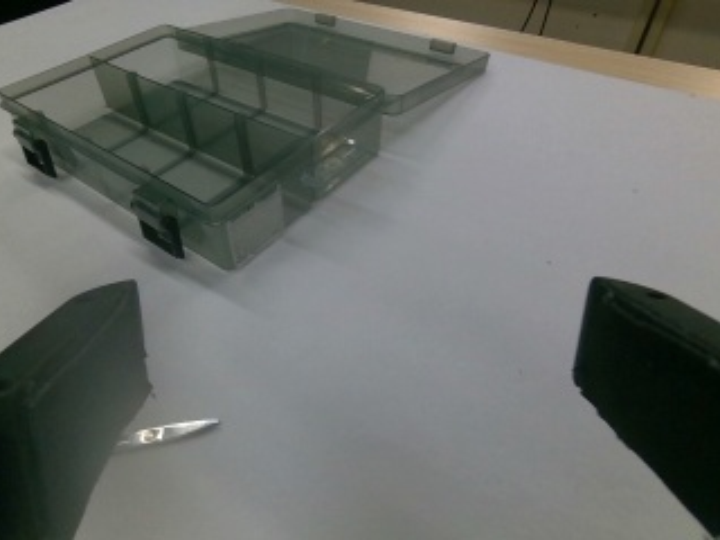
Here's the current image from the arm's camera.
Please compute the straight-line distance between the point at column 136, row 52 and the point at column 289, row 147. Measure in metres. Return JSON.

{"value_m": 0.178}

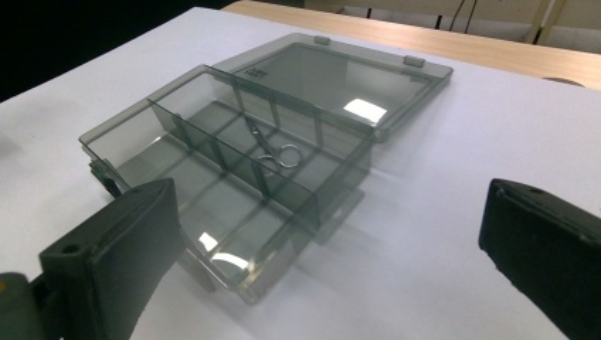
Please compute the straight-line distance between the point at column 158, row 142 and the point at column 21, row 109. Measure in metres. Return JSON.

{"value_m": 0.235}

